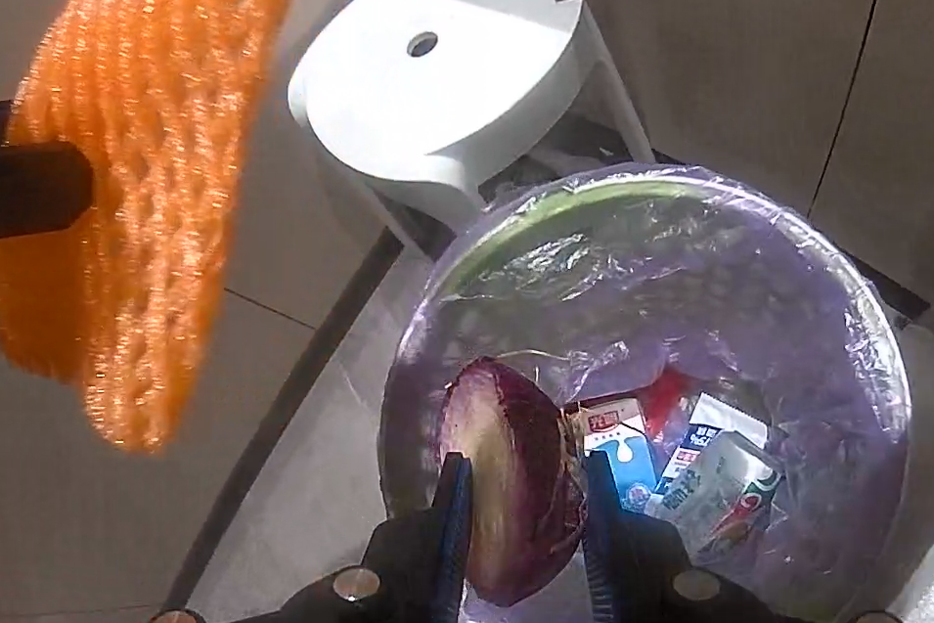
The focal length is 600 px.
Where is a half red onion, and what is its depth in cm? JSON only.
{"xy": [516, 470], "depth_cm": 10.3}
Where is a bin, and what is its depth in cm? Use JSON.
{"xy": [888, 382], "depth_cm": 24.5}
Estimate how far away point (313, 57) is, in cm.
57.5
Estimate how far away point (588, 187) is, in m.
0.311
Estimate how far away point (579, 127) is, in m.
0.943
